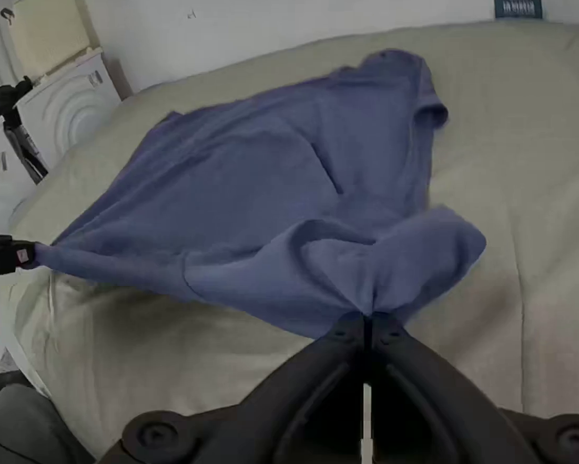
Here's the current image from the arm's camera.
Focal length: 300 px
Guess how far the point at (527, 21) is from the lens.
(A) 2216 mm
(B) 1088 mm
(C) 534 mm
(C) 534 mm
So how far away from us is the point at (490, 209) in this picture?
(A) 448 mm
(B) 215 mm
(B) 215 mm
Please determine whether the point at (231, 18) is closer to the camera than the point at (301, 201).
(A) No
(B) Yes
(A) No
